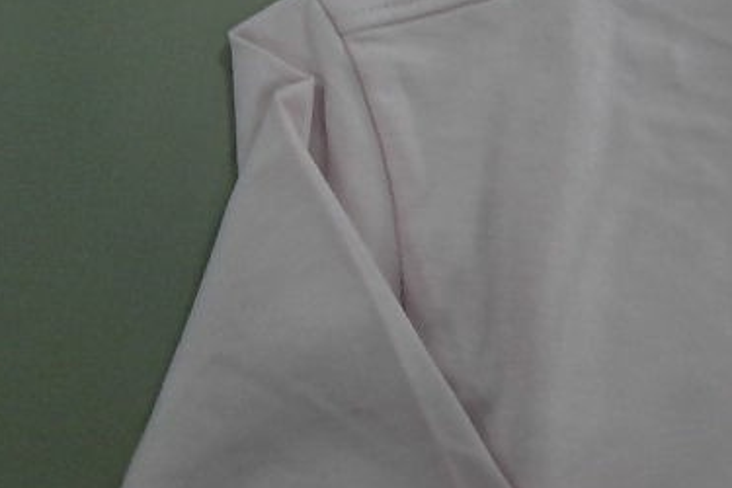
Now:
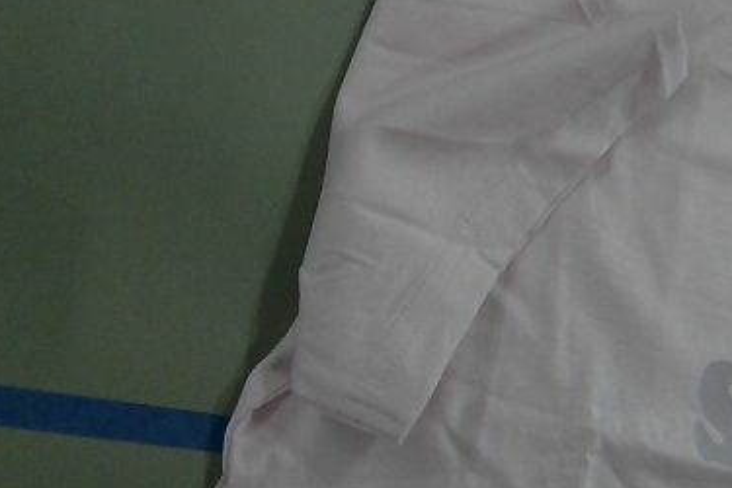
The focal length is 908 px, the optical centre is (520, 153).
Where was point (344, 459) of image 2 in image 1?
out of view
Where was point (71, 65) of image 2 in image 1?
out of view
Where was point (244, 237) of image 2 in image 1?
out of view
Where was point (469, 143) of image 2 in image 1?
out of view
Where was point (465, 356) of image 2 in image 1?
out of view
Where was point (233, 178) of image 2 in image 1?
out of view
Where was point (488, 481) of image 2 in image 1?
out of view
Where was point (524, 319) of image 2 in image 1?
out of view
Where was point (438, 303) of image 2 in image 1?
out of view
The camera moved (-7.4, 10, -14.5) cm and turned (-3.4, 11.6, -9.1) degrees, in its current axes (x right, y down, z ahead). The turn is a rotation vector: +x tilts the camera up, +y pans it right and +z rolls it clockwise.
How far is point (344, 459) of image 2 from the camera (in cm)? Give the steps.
Same point in image 1: out of view, so can't triangulate
Depth ≈ 25.6 cm
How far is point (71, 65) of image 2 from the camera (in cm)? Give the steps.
Same point in image 1: out of view, so can't triangulate
Depth ≈ 25.7 cm
